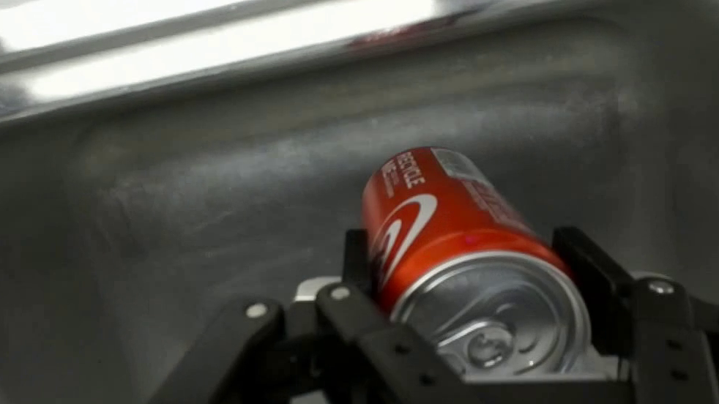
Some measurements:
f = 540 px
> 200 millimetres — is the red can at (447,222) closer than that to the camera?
Yes.
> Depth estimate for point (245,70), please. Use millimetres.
180 millimetres.
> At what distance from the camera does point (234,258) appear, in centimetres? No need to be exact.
34 centimetres.
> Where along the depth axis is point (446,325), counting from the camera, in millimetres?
135 millimetres.
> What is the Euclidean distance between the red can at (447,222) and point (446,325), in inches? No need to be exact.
1 inch.
